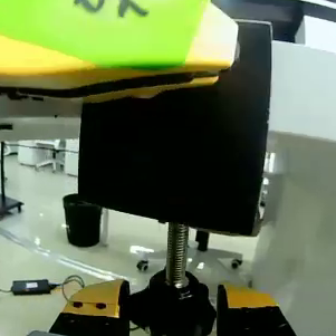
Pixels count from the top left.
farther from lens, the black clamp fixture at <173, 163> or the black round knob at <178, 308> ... The black round knob.
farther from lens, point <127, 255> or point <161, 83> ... Point <127, 255>.
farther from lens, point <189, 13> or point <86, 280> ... Point <86, 280>.
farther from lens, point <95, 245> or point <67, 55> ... Point <95, 245>.
